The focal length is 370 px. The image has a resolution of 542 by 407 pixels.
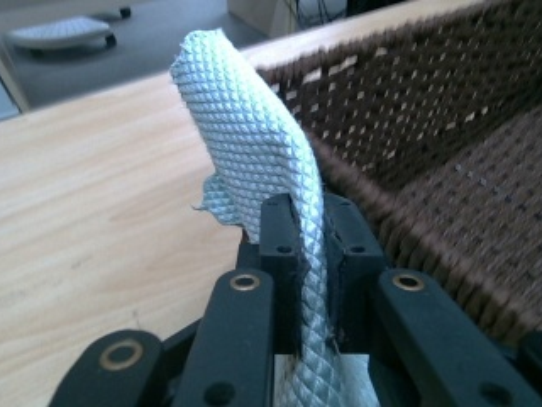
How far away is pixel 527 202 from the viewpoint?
0.884 feet

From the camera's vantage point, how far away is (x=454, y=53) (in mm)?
255

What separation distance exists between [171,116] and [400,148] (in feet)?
0.698

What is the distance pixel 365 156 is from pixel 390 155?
36 mm

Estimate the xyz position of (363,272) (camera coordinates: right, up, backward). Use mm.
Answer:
(19, -14, -77)

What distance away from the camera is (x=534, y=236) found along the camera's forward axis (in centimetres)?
25.0

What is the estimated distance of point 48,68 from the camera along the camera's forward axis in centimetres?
154.6

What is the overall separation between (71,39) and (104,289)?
5.627 ft

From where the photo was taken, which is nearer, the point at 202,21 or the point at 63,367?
the point at 63,367

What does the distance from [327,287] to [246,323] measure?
3.1cm

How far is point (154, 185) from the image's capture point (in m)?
0.291

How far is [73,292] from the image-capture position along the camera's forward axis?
22.6cm

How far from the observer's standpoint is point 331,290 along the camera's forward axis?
0.084m

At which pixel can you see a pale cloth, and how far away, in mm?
(259, 148), 108 mm

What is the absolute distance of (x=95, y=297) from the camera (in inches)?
8.83

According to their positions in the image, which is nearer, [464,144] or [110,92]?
[464,144]

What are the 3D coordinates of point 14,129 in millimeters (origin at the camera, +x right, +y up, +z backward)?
(-240, 69, -337)

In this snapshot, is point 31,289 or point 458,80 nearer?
point 31,289
